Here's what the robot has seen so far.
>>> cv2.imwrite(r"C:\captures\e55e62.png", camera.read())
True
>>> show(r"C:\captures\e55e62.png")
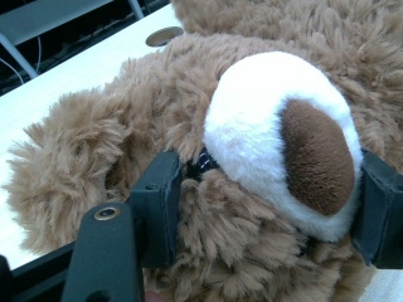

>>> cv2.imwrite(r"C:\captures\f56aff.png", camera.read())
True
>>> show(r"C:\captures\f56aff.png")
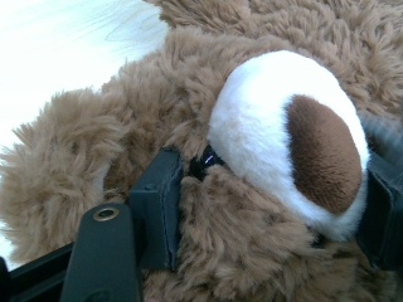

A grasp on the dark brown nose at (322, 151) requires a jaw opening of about 0.8 in.
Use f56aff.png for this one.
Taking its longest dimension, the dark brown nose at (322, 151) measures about 1.4 in.
